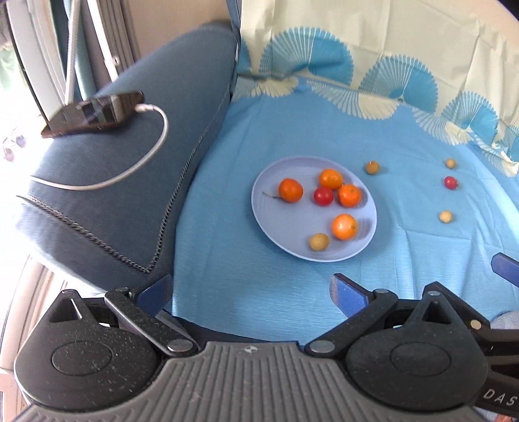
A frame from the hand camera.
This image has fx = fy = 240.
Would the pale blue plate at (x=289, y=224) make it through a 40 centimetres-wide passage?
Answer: Yes.
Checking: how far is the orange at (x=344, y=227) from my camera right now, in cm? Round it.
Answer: 31
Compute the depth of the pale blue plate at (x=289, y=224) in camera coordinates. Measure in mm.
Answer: 342
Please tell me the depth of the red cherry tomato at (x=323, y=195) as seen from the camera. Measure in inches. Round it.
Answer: 14
